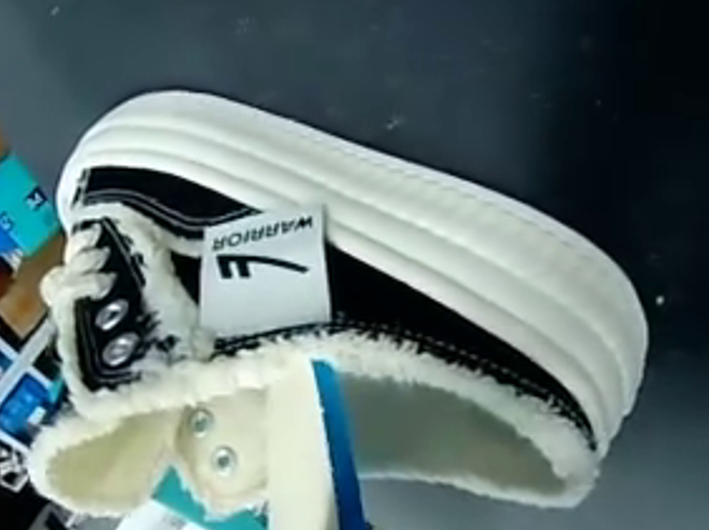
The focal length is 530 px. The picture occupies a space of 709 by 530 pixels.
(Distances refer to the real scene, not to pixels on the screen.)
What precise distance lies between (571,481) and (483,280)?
54mm

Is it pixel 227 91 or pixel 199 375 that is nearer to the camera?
pixel 199 375

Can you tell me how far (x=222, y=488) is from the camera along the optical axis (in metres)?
0.177

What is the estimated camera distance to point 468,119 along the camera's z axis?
124 millimetres

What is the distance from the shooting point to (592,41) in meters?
0.090

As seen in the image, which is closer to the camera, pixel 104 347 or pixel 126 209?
pixel 104 347

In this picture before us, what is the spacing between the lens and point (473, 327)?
0.116 meters

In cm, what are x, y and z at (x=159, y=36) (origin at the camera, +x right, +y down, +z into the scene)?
(-6.9, -8.7, 17.1)

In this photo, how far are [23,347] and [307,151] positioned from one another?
10.493 feet

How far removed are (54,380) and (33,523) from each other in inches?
76.68

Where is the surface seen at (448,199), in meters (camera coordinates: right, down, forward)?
(0.024, -0.017, 0.133)

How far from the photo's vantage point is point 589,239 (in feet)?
0.410

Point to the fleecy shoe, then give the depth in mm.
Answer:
[380, 300], 124 mm

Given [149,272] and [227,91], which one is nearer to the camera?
[149,272]

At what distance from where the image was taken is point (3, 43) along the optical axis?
25.4cm

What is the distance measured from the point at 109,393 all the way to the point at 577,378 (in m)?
0.114

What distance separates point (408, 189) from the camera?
13.8cm

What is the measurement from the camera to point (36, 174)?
438mm
